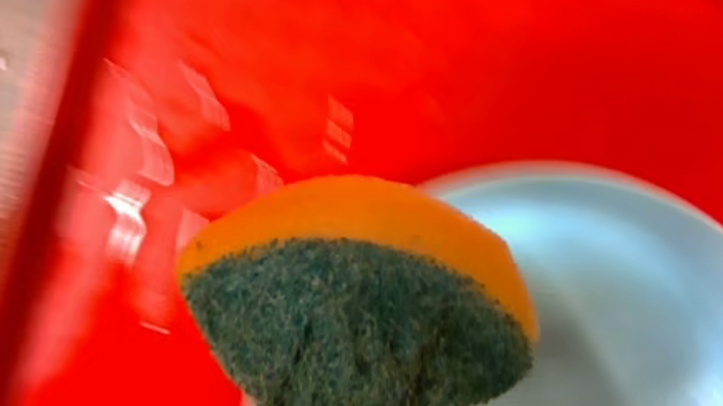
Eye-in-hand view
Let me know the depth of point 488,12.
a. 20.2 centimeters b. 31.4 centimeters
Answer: a. 20.2 centimeters
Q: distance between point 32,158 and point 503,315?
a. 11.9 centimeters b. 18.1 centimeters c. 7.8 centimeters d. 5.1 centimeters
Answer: b. 18.1 centimeters
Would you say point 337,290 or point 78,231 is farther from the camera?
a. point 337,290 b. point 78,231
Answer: b. point 78,231
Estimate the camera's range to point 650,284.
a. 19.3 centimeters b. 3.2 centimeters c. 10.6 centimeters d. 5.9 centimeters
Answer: a. 19.3 centimeters
